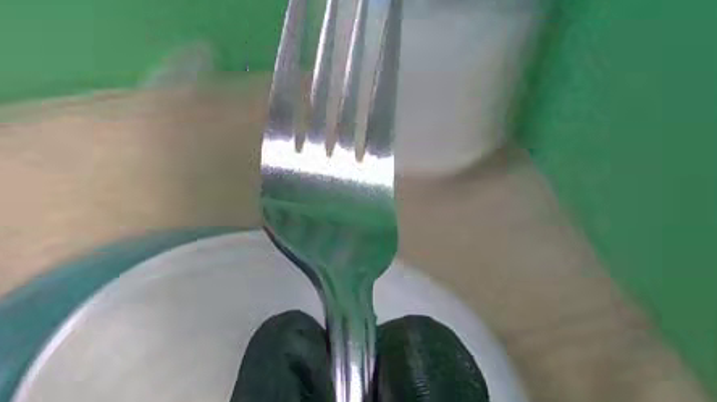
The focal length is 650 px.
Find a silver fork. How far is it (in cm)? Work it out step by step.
Pixel: (327, 178)
Opposite edges: (266, 225), (396, 227)
Apparent span = √((396 - 266)² + (227 - 225)²) = 130 px
Real span ≈ 2.3 cm
Depth = focal length · real span / apparent span = 650 · 2.3 / 130 = 11.5 cm
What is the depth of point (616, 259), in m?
0.308
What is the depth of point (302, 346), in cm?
8.1
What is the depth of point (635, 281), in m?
0.299
